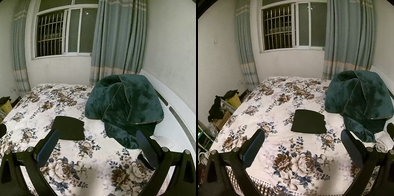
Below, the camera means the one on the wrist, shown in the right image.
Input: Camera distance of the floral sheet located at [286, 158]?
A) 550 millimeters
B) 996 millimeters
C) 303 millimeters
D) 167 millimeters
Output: A
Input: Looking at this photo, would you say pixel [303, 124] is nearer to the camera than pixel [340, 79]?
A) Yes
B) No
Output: A
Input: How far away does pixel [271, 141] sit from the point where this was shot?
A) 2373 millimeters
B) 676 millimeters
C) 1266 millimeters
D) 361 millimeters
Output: B
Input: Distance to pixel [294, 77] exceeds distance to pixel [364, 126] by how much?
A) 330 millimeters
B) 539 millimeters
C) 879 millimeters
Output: C
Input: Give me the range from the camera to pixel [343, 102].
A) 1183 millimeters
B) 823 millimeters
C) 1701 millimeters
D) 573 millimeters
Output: B
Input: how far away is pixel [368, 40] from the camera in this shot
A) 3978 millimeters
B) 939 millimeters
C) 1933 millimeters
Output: B
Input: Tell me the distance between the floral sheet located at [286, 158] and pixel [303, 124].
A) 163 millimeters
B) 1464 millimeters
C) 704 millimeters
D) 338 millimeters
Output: D
